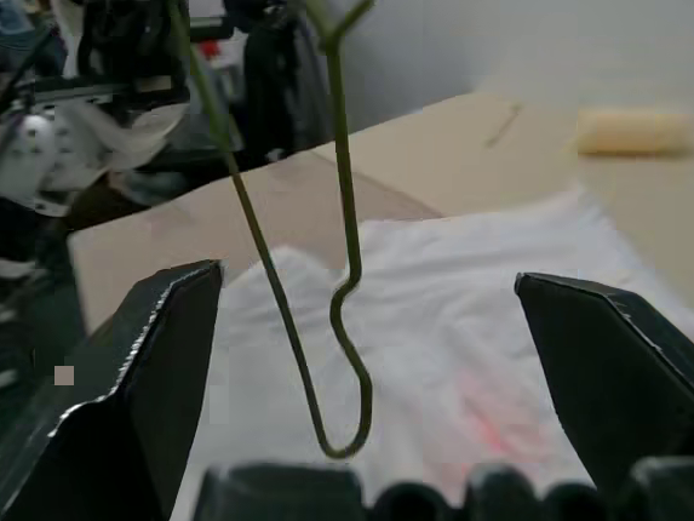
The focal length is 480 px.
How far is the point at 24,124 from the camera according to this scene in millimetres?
267

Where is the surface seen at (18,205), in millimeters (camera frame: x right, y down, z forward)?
(-215, -36, 305)

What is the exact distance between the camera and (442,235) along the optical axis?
1.557 feet

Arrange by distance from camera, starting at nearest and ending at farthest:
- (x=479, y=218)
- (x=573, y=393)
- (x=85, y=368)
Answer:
1. (x=85, y=368)
2. (x=573, y=393)
3. (x=479, y=218)

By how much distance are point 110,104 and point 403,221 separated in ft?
1.102

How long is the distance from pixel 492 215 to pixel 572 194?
9.6cm

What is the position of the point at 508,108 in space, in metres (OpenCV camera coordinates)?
(0.270, -0.256, 0.797)

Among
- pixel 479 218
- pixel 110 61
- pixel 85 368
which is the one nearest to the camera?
pixel 85 368

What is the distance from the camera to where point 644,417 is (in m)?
0.067

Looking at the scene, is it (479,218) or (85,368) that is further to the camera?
(479,218)

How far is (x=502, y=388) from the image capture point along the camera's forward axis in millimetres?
319

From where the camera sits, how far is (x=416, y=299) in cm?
40.4

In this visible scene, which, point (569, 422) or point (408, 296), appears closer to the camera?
point (569, 422)

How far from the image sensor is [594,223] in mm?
462

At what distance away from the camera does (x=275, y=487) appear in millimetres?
50

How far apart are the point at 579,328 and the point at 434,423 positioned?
245mm

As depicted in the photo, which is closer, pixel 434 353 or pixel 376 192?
pixel 434 353

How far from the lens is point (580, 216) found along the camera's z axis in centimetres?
47.7

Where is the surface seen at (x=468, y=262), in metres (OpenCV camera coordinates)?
(0.108, 0.001, 0.430)

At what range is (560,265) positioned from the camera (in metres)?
0.415

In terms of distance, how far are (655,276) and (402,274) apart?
0.206 m

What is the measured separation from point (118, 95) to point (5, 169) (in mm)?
112
